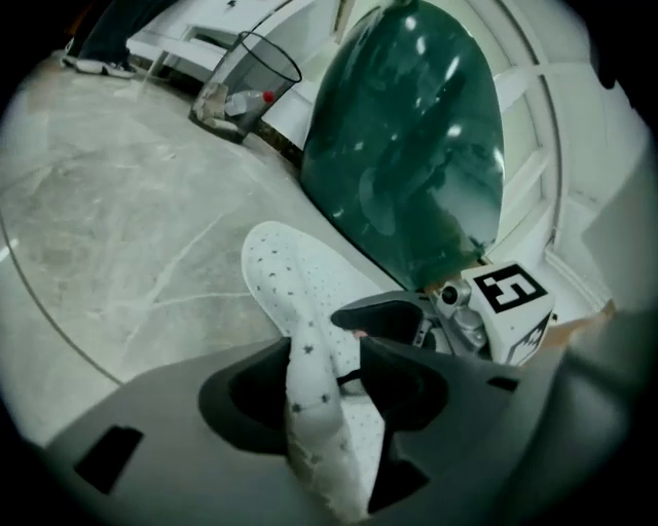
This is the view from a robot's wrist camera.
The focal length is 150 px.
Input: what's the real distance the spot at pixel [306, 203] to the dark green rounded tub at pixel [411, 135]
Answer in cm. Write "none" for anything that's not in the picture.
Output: In the real scene, the spot at pixel [306, 203] and the dark green rounded tub at pixel [411, 135] are separated by 30.3 centimetres, point to point.
